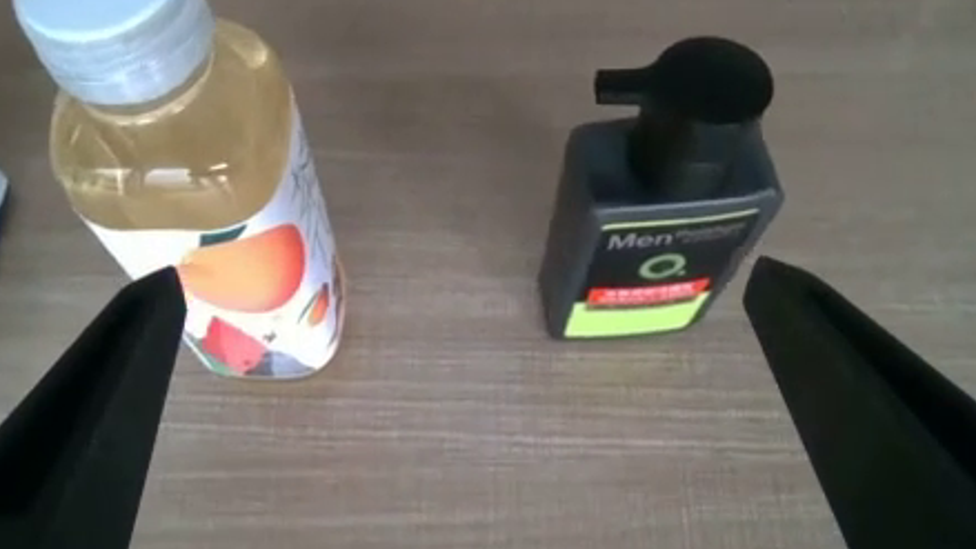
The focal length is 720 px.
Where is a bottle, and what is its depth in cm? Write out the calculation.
Position in the image: (181, 161)
Edges: (65, 187), (298, 119)
Size in pixels = √((298 - 65)² + (187 - 119)²) = 243 px
Real size ≈ 6.0 cm
Depth = focal length × real size / size in pixels = 720 × 6.0 / 243 = 17.8 cm
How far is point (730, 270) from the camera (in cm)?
24.8
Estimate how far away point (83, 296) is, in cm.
31.5
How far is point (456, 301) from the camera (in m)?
0.307
